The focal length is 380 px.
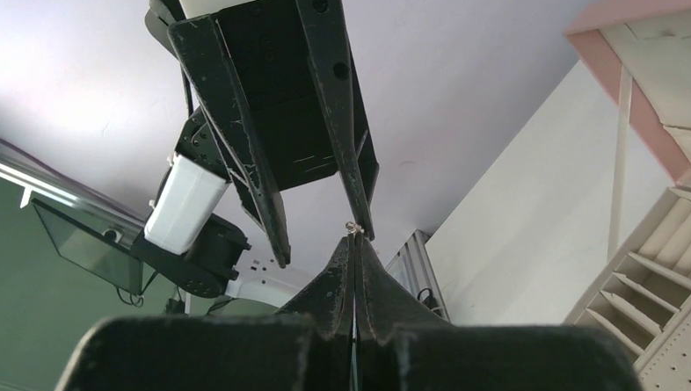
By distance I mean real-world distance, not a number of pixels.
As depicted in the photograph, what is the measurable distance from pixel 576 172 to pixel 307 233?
0.550 meters

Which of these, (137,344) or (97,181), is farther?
(97,181)

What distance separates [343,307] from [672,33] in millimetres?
260

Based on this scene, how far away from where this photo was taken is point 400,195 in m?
0.824

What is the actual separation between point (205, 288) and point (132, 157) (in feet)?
1.391

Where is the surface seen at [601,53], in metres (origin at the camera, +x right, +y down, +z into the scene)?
(0.184, -0.102, 0.263)

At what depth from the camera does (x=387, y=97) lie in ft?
2.384

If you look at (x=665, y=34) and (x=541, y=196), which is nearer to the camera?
(x=665, y=34)

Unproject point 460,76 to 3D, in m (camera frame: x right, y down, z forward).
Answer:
(0.217, -0.225, 0.707)

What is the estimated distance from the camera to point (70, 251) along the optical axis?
84.2 centimetres

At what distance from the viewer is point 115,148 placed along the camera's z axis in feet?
2.517

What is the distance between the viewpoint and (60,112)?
0.735 meters

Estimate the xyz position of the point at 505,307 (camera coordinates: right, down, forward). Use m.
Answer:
(0.223, 0.156, 0.517)

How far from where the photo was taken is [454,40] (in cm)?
68.0

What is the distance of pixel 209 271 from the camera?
49.1 cm

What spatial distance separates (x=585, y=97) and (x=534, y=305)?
338 mm

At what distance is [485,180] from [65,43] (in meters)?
0.792

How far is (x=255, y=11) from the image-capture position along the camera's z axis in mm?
187

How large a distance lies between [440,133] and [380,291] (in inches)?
27.89

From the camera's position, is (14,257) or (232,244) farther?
(14,257)

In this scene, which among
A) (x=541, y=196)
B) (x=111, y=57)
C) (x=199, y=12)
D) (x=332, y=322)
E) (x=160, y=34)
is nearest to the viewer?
(x=332, y=322)

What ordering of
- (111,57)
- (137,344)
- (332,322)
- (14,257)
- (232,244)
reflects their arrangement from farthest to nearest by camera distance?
(14,257), (111,57), (232,244), (332,322), (137,344)

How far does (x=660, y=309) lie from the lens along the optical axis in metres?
0.275
